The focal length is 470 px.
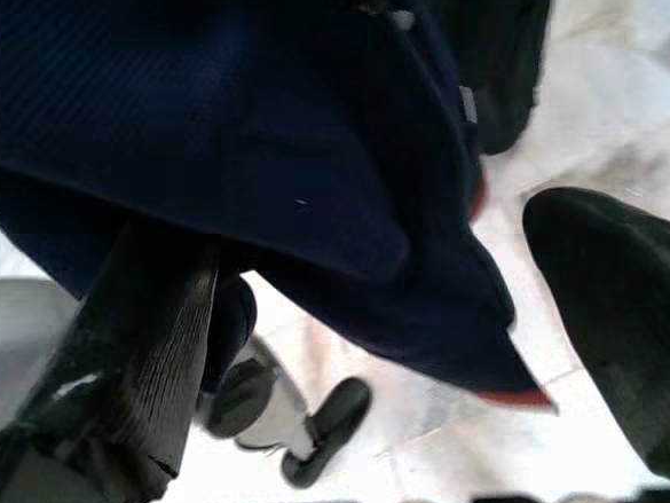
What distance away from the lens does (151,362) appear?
62 mm

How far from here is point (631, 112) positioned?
803mm

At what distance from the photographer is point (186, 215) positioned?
67 mm

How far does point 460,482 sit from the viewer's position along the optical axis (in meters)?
0.634

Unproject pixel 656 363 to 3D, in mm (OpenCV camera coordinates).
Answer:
(46, 16, 66)

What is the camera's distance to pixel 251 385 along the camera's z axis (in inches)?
16.54

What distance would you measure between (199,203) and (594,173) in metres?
0.855

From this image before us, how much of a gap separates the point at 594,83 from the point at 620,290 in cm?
94.9

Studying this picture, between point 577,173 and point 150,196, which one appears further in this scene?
point 577,173

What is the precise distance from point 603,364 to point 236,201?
0.223 feet

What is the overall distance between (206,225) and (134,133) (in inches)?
0.63

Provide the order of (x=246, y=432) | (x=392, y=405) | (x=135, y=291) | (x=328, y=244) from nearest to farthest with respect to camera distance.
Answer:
(x=135, y=291) → (x=328, y=244) → (x=246, y=432) → (x=392, y=405)

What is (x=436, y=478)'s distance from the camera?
64.6 cm

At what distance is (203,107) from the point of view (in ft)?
0.212

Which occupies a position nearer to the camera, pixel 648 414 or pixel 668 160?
pixel 648 414

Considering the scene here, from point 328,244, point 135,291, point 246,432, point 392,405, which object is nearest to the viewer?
point 135,291

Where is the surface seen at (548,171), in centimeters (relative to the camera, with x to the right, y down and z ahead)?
(37.4, -14.0, 81.1)

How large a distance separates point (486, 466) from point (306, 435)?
0.249 metres

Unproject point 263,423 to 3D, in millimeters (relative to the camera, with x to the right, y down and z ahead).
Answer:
(-71, 173, 466)

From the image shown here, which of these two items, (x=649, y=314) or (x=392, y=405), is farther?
(x=392, y=405)

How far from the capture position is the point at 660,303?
0.064m

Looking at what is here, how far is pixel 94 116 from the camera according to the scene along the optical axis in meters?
0.058

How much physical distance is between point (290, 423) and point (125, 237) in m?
0.513
